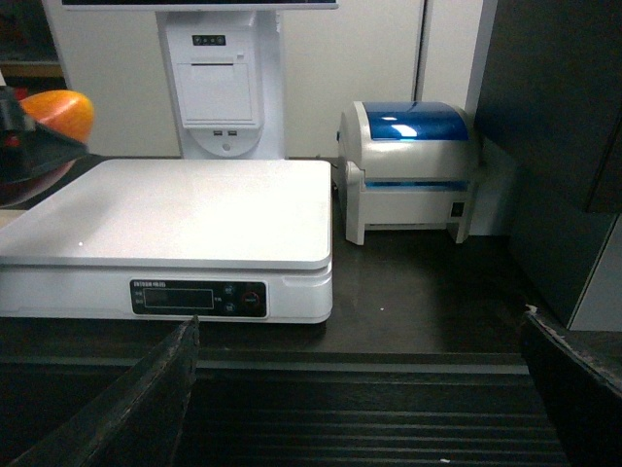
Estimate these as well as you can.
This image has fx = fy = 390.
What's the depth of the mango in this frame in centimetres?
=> 31.6 cm.
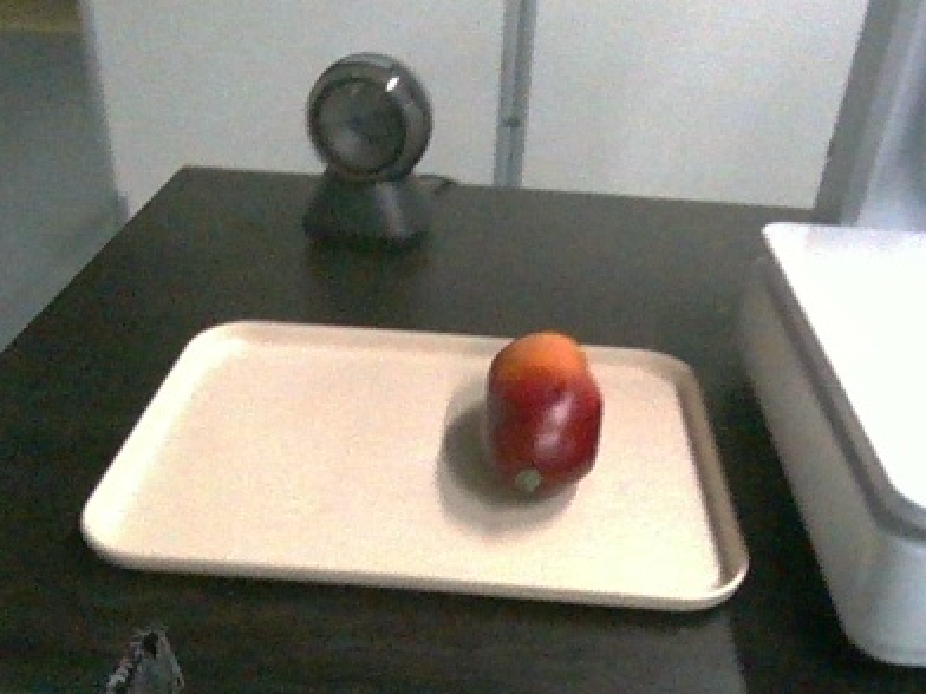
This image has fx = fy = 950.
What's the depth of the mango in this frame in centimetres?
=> 44.6 cm.
